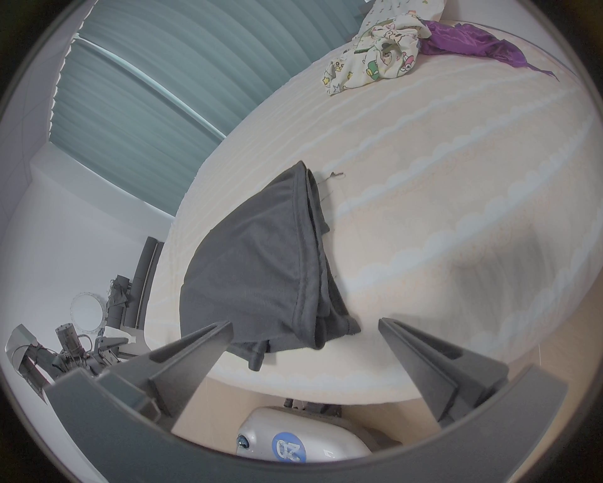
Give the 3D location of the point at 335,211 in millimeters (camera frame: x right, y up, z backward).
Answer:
(36, 31, -166)

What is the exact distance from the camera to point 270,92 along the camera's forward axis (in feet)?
3.596

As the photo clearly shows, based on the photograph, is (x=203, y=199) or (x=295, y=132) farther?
(x=203, y=199)

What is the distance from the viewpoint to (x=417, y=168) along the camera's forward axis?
126mm

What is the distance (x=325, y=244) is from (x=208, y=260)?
19.4 cm

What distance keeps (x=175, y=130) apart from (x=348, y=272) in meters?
2.025

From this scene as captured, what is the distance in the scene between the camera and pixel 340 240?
0.149 meters

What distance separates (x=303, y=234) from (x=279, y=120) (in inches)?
18.62

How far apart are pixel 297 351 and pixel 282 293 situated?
55mm

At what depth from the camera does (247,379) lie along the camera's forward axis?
0.149m

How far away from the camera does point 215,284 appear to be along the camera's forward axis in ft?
0.649

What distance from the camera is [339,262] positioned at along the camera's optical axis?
14.1cm

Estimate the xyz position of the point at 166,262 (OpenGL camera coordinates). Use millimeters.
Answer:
(-611, -91, -609)

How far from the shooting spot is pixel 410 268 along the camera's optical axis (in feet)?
0.339

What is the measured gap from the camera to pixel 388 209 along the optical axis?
132 mm

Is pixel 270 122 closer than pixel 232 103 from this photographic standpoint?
Yes

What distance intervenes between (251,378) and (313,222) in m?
0.184

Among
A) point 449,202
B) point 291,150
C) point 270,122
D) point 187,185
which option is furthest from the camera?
point 187,185

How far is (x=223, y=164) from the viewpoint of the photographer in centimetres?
62.3

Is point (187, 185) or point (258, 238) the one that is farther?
point (187, 185)

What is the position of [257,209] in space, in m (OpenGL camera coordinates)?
(-0.054, 0.040, -0.196)

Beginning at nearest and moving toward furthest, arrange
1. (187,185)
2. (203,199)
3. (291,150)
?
(291,150)
(203,199)
(187,185)

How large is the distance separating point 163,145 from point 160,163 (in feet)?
0.831
